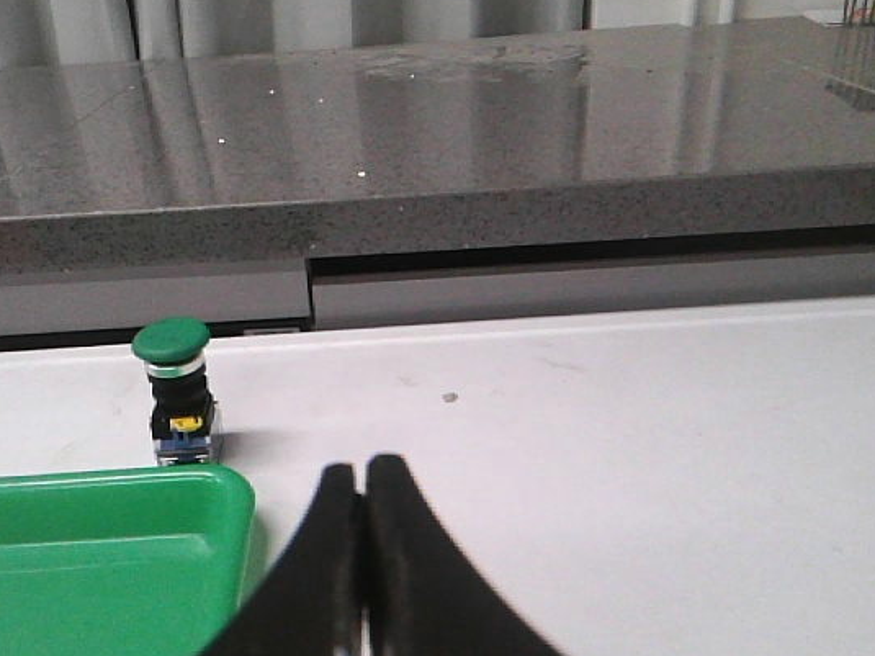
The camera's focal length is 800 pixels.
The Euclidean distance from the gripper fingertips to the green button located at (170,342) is 29.7 cm.
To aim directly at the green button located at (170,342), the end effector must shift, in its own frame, down.
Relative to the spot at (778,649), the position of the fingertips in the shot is higher.
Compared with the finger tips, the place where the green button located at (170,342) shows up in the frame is higher.
